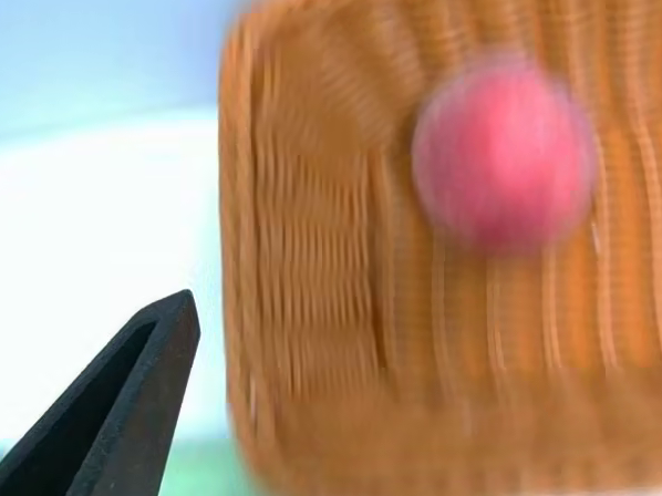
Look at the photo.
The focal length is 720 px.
Operator: Quick one: is the red-pink fruit under 10 centimeters wide? (yes/no)
Robot: yes
Operator: What depth would a depth sensor at the camera report for the red-pink fruit (centimetres)?
Robot: 24.6 centimeters
